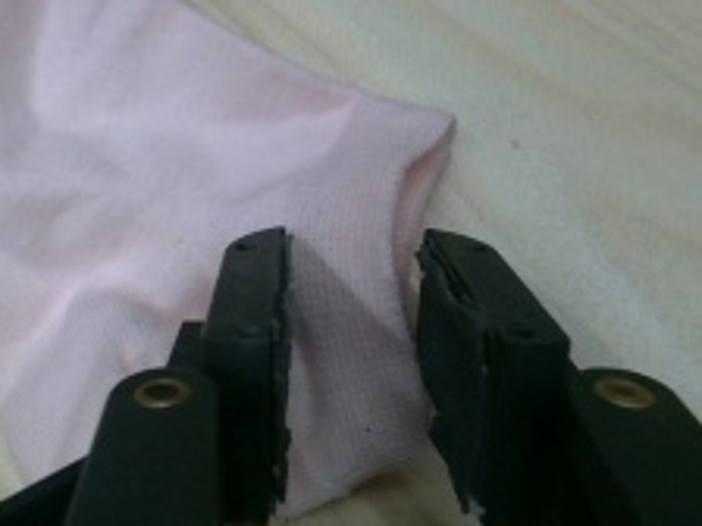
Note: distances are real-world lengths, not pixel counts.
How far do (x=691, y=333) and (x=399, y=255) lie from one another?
5.3 cm

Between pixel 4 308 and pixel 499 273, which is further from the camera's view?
pixel 4 308

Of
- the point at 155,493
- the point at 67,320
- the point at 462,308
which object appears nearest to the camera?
the point at 155,493

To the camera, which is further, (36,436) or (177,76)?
(177,76)

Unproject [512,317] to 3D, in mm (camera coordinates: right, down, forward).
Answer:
(17, 6, 76)

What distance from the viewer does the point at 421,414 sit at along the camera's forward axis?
0.312ft

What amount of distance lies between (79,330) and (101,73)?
56 millimetres

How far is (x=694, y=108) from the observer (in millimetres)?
127

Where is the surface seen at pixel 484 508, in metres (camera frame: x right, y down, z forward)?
(0.015, 0.027, 0.078)

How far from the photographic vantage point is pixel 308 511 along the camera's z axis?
0.110m

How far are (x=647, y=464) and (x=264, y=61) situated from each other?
96 mm

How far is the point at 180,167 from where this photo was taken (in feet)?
0.379

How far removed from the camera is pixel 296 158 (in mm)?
115

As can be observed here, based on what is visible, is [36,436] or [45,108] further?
[45,108]

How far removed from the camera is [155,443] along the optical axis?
0.062 metres

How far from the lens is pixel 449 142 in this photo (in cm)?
12.4

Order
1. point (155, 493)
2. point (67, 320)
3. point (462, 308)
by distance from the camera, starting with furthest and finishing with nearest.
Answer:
point (67, 320)
point (462, 308)
point (155, 493)

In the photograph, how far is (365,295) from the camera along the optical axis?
9.7 centimetres

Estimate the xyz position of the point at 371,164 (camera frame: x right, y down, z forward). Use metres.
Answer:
(0.003, -0.017, 0.120)

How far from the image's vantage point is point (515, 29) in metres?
0.131

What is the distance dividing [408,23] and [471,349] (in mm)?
77

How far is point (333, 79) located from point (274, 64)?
12 mm
